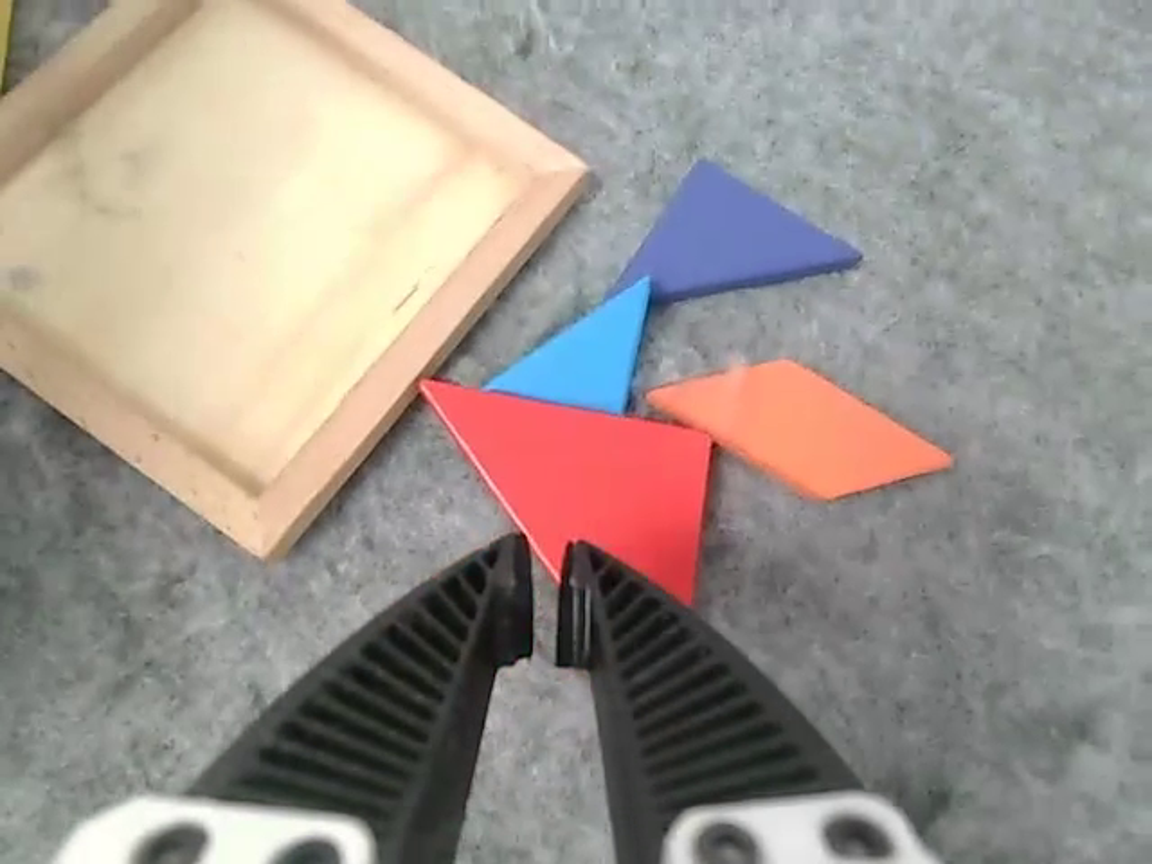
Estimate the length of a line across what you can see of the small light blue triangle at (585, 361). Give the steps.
Actual size ≈ 2.4 cm
Edge pixels: (564, 330), (620, 413)
Size in pixels = √((620 − 564)² + (413 − 330)²) = 100 px
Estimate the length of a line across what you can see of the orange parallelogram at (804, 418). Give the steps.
Actual size ≈ 2.6 cm
Edge pixels: (772, 474), (827, 381)
Size in pixels = √((827 − 772)² + (474 − 381)²) = 108 px
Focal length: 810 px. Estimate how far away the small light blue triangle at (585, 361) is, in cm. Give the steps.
Depth = focal length × actual size ÷ size in pixels = 810 × 2.4 ÷ 100 = 19.4 cm
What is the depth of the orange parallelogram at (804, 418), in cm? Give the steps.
Depth = focal length × actual size ÷ size in pixels = 810 × 2.6 ÷ 108 = 19.5 cm
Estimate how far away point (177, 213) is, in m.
0.20
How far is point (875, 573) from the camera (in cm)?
19.1
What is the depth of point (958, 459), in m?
0.20
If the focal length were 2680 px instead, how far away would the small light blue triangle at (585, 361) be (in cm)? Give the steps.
Depth = focal length × actual size ÷ size in pixels = 2680 × 2.4 ÷ 100 = 64.3 cm
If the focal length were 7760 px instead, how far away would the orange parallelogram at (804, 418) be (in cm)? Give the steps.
Depth = focal length × actual size ÷ size in pixels = 7760 × 2.6 ÷ 108 = 186.8 cm
